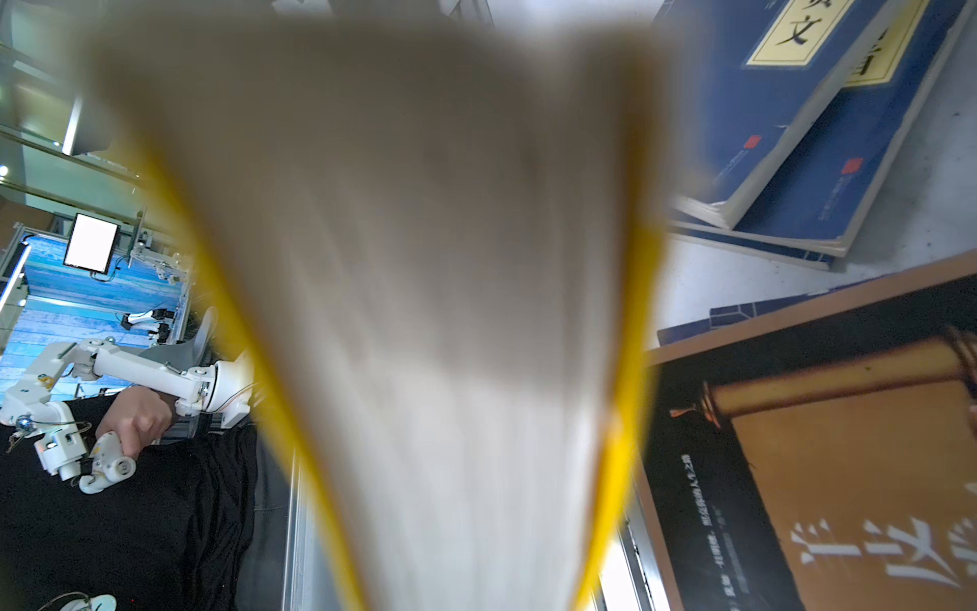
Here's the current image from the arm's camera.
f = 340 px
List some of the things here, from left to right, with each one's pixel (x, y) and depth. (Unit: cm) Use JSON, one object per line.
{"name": "blue book", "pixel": [763, 73], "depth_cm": 18.6}
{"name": "blue book", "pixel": [802, 257], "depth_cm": 18.0}

